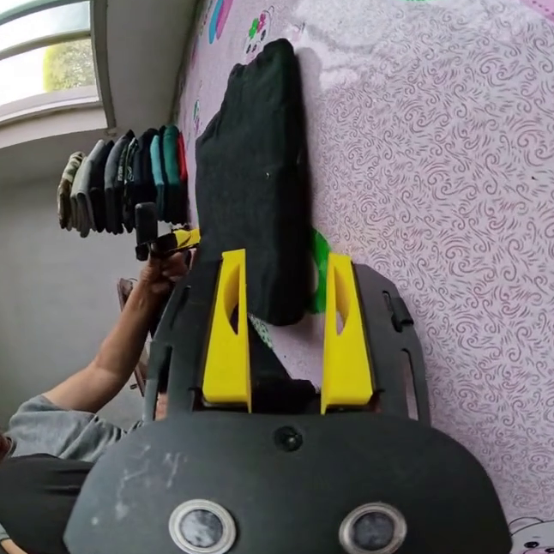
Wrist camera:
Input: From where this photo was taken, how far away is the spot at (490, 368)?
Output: 11cm
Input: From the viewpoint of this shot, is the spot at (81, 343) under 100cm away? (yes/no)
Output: no
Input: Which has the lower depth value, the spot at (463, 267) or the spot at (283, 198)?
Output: the spot at (463, 267)
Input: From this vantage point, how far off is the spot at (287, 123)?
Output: 22cm
